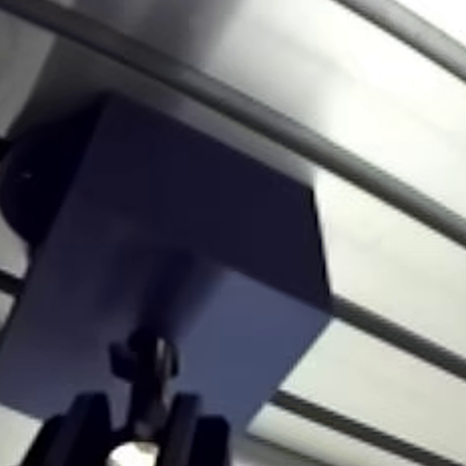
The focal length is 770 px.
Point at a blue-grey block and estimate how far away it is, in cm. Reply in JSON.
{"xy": [165, 225], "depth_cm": 18.5}
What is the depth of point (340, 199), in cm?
25.5
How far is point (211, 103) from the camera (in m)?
0.236
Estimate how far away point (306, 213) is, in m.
0.232
